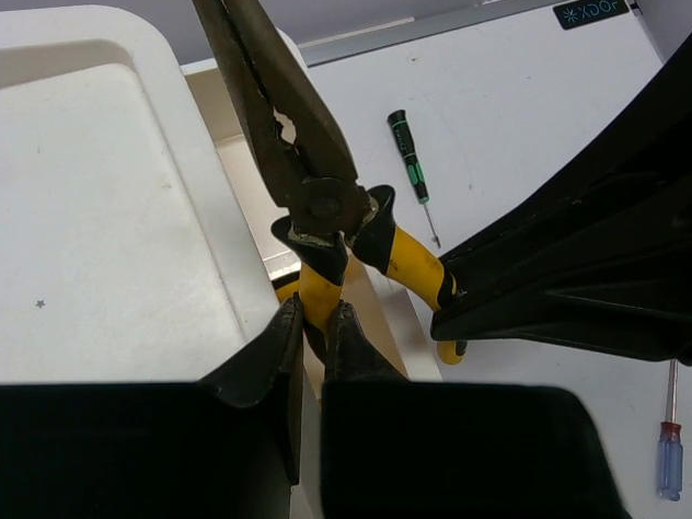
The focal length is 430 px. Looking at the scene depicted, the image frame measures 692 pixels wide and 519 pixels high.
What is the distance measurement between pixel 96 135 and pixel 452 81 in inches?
16.28

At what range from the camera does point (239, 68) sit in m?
0.10

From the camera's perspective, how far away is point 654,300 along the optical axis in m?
0.12

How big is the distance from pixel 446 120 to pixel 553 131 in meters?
0.13

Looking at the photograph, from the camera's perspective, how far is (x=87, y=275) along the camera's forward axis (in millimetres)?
147

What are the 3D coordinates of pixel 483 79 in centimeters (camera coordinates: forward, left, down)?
(48.8, -15.5, -20.4)

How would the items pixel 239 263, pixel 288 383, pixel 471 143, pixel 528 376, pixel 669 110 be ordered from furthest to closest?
pixel 471 143 → pixel 528 376 → pixel 239 263 → pixel 669 110 → pixel 288 383

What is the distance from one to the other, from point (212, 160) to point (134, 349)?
72 millimetres

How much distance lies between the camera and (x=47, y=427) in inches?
1.24

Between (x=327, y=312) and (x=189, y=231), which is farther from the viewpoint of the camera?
(x=189, y=231)

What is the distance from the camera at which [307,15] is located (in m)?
0.43

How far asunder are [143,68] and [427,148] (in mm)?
344

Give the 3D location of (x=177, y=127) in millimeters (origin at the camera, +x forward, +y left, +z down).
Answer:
(155, 61, -48)

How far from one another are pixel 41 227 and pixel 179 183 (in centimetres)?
4.9

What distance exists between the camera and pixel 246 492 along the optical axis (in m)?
0.06

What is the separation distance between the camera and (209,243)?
0.495 feet

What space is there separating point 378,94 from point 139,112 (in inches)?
13.30

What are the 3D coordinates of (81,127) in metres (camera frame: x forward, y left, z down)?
(0.156, 0.098, -0.049)

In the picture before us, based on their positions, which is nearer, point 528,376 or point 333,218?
point 333,218

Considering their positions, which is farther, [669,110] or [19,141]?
[19,141]

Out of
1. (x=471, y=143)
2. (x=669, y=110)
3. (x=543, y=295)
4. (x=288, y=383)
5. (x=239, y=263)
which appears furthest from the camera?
(x=471, y=143)

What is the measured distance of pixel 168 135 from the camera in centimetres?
15.4

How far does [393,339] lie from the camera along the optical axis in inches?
7.09
